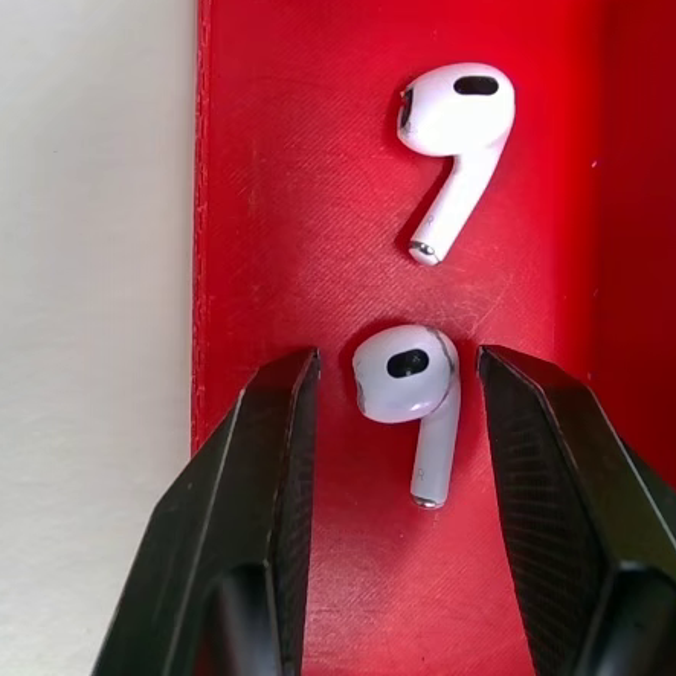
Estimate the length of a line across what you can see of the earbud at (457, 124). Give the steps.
Real size ≈ 2.9 cm
Edge pixels: (457, 64), (457, 235)
Size in pixels = 235 − 64 = 171 px
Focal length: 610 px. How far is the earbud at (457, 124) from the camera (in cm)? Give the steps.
Depth = focal length × real size / size in pixels = 610 × 2.9 / 171 = 10.3 cm
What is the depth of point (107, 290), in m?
0.108
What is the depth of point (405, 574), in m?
0.114
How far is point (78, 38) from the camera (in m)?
0.105
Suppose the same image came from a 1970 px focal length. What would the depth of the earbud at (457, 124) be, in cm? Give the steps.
Depth = focal length × real size / size in pixels = 1970 × 2.9 / 171 = 33.4 cm
